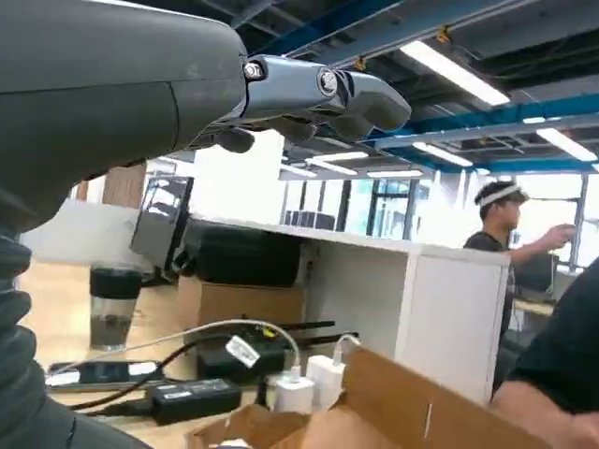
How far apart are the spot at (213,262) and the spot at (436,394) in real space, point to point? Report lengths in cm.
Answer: About 54.1 cm
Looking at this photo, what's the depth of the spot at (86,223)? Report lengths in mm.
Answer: About 1498 mm
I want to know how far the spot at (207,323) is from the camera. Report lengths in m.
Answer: About 0.765 m
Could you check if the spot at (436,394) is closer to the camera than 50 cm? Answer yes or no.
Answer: Yes
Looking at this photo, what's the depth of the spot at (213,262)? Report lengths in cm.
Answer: About 76.4 cm
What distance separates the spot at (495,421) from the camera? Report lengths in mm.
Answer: About 257 mm
